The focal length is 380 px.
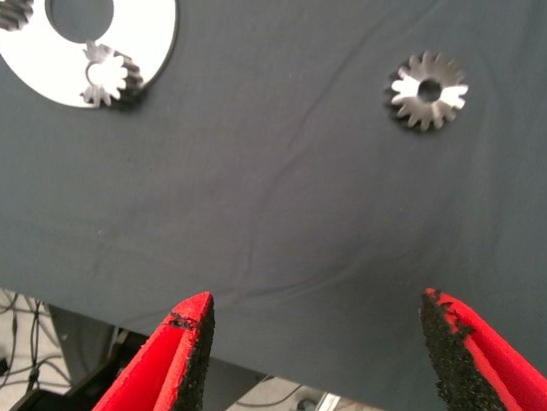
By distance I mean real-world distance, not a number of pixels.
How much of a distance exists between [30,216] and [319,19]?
277mm

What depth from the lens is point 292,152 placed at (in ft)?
0.991

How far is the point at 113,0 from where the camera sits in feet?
0.928

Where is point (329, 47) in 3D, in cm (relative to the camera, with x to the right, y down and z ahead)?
(4.3, -12.1, 28.9)

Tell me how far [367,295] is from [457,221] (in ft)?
0.318

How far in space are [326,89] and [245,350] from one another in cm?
22.7

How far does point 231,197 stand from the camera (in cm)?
30.9

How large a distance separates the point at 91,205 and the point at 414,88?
270 millimetres

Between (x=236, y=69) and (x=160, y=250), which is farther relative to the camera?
(x=160, y=250)

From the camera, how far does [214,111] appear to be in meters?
0.298

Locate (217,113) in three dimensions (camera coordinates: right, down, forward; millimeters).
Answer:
(-43, -72, 298)

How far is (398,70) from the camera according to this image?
0.290 metres

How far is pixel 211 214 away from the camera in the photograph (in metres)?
0.311

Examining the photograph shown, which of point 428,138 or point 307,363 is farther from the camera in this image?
point 307,363

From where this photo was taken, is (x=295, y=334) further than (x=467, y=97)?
Yes

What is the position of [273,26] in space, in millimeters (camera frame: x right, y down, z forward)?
(0, -135, 287)

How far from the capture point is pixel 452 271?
1.037 ft

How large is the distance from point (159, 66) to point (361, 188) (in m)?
0.180

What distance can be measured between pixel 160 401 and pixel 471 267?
31.3cm

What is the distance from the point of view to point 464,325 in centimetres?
7.7

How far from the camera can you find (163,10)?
10.98 inches
